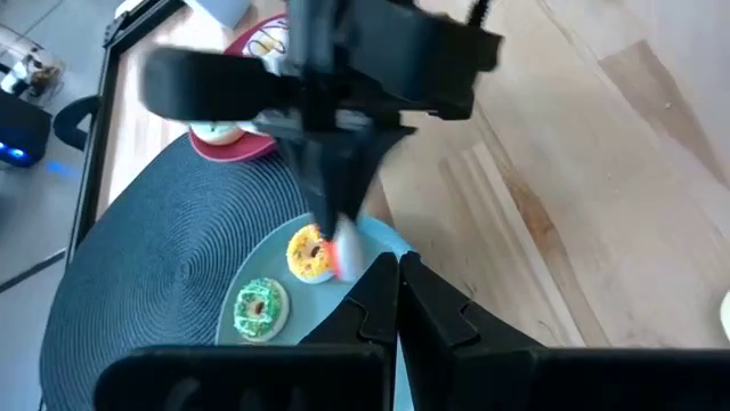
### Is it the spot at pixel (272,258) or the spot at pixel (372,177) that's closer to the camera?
spot at pixel (372,177)

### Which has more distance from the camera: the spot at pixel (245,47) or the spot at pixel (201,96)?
spot at pixel (245,47)

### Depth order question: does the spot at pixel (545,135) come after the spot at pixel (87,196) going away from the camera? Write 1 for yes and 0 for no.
0

